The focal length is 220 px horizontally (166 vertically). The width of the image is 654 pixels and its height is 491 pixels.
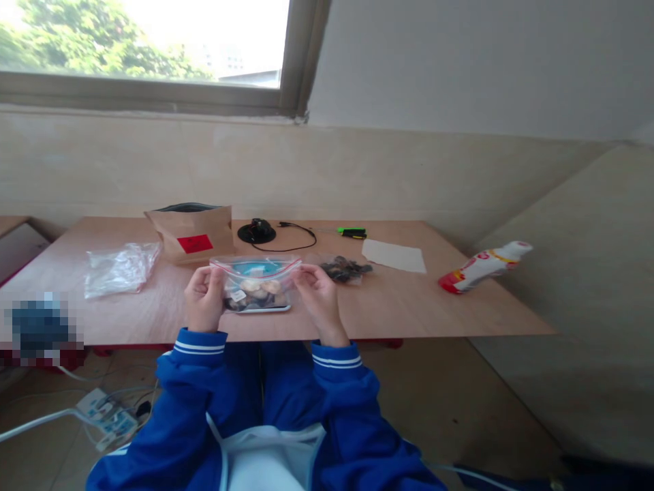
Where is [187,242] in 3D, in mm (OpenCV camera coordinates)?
(-311, -9, 431)

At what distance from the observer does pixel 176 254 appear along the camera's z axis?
459 mm

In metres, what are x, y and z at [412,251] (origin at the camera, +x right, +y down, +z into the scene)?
(0.252, 0.024, 0.778)

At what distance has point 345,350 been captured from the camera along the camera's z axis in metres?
0.298

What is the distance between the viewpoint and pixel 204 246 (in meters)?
0.463

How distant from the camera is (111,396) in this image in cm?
57.2

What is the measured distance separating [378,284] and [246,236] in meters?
0.412

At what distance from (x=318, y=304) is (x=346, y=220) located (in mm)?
582

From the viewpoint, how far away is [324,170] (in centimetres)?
65.6

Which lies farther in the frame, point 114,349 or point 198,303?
point 114,349

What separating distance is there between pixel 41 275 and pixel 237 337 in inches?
20.25

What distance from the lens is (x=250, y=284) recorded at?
28.1cm

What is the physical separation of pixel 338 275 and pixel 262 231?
11.44 inches

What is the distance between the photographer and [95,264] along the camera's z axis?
0.392 metres

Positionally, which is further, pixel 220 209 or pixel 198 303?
pixel 220 209

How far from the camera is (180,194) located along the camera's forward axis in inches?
22.78

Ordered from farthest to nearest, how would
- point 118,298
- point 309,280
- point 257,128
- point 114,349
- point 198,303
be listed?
point 114,349, point 257,128, point 118,298, point 309,280, point 198,303

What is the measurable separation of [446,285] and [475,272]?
0.266ft

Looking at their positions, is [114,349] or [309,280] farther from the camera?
[114,349]

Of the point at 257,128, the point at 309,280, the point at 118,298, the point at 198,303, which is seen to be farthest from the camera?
the point at 257,128

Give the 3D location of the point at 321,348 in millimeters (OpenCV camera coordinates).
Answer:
(-9, 186, 302)

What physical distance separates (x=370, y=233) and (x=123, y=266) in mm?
743

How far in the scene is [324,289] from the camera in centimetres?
32.3
